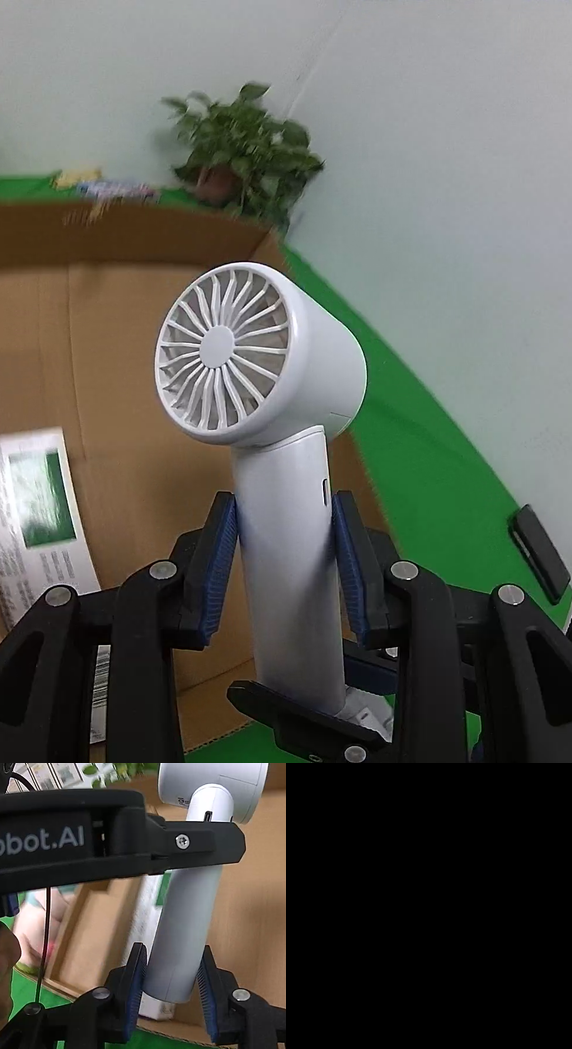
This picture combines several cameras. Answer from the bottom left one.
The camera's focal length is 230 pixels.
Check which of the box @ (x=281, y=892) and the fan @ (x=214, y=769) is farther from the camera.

Looks like the box.

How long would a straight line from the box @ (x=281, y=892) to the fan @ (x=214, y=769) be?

Around 18.1 cm, point to point.

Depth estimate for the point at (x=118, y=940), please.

Its depth is about 25.3 cm.

